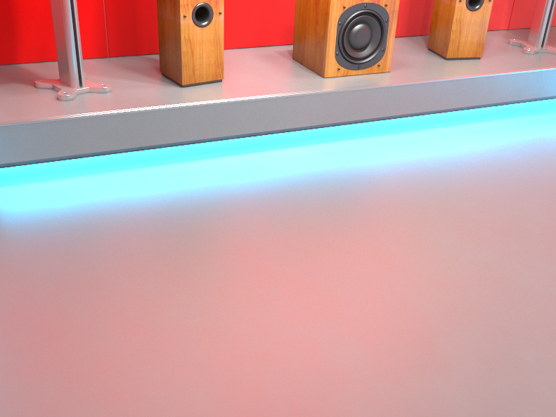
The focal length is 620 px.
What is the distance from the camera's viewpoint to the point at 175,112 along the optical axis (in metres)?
2.45

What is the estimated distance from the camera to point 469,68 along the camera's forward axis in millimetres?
3118

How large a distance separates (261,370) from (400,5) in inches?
105

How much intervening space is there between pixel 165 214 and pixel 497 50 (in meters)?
2.25

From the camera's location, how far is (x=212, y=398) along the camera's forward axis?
1.44 metres

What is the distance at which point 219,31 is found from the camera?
2643 mm

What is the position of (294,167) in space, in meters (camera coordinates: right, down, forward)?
(0.07, -0.17, 2.59)

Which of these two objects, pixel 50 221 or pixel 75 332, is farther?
pixel 50 221

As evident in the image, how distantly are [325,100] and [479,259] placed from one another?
1.04 meters

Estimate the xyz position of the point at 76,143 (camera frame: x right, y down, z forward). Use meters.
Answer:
(-0.76, -0.25, 2.35)

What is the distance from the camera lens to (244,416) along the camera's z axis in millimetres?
1397

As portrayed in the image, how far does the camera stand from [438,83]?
2927 mm

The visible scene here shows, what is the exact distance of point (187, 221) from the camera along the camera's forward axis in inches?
84.8

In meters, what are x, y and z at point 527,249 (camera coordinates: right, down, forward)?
(0.83, 0.14, 2.09)

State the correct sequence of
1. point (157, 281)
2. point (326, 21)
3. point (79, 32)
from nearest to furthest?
point (157, 281)
point (79, 32)
point (326, 21)

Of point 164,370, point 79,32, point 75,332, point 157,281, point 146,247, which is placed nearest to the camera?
point 164,370

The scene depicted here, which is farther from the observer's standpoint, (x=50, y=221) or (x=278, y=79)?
(x=278, y=79)

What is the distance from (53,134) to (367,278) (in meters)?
1.27

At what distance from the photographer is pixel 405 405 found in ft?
4.76

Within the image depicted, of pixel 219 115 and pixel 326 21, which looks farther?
pixel 326 21

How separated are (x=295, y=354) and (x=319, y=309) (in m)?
0.20

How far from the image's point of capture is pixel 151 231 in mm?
2089

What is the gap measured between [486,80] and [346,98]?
2.56 ft
